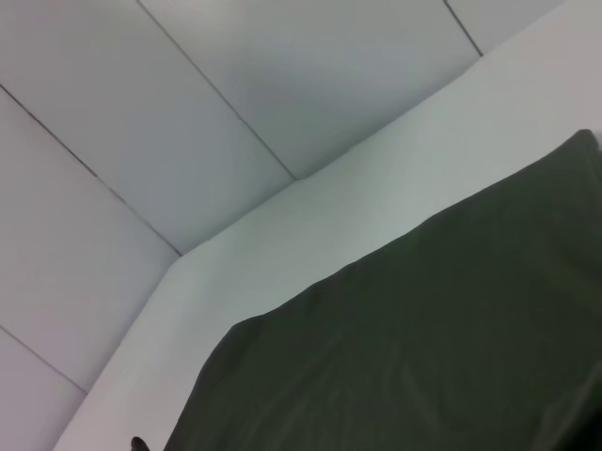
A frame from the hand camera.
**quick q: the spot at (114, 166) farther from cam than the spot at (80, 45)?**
Yes

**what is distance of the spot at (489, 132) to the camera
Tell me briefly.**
Somewhere near 67.3 centimetres.

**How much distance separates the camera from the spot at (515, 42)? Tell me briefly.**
Looks like 82.0 centimetres.

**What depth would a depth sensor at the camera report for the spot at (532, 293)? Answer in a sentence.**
It's 42.1 centimetres away.

